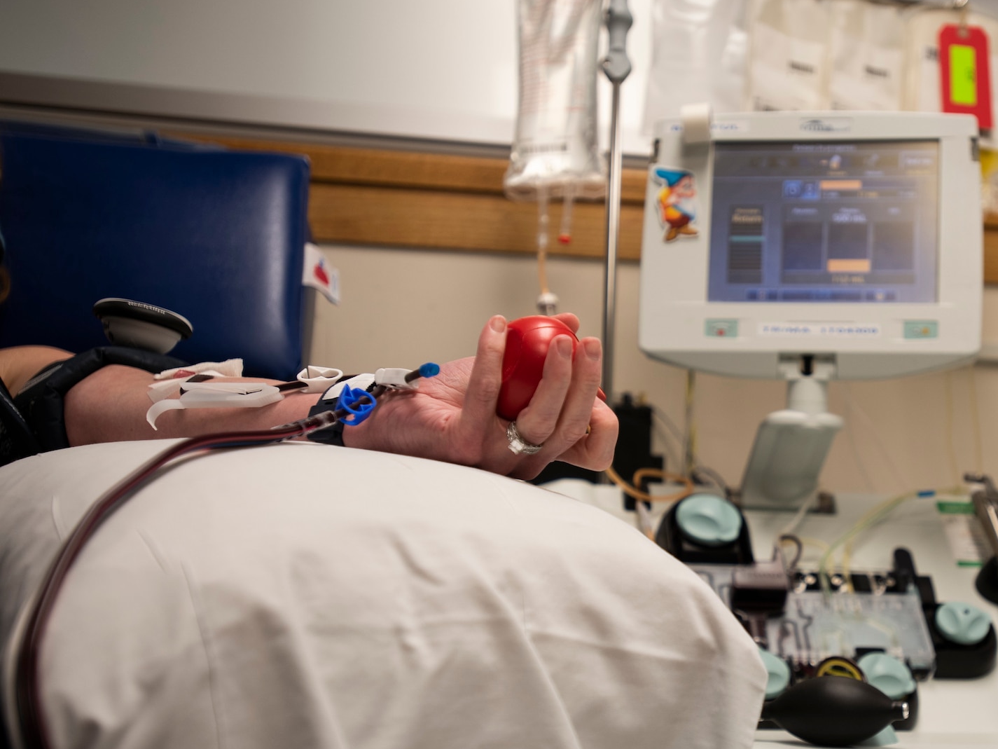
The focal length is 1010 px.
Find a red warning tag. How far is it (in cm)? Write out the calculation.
Pixel: (966, 73)
Endpoints: (957, 25), (978, 127)
Apparent size = √((978 - 957)² + (127 - 25)²) = 104 px
Real size ≈ 12.5 cm
Distance from the camera = focal length · real size / apparent size = 1010 · 12.5 / 104 = 121.4 cm
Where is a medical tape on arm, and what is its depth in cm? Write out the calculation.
Pixel: (216, 397)
Endpoints: (146, 413), (279, 389)
Apparent size = √((279 - 146)² + (413 - 389)²) = 135 px
Real size ≈ 8.2 cm
Distance from the camera = focal length · real size / apparent size = 1010 · 8.2 / 135 = 61.3 cm
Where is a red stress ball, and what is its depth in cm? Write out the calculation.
Pixel: (527, 361)
Endpoints: (501, 417), (546, 318)
Apparent size = √((546 - 501)² + (417 - 318)²) = 109 px
Real size ≈ 6.3 cm
Distance from the camera = focal length · real size / apparent size = 1010 · 6.3 / 109 = 58.4 cm
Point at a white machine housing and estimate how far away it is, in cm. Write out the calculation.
Pixel: (812, 320)
Endpoints: (642, 276), (979, 242)
Apparent size = √((979 - 642)² + (276 - 242)²) = 339 px
Real size ≈ 33.9 cm
Distance from the camera = focal length · real size / apparent size = 1010 · 33.9 / 339 = 101.0 cm
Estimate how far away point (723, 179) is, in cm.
104.0
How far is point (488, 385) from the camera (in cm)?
58.0
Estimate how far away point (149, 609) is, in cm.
45.9
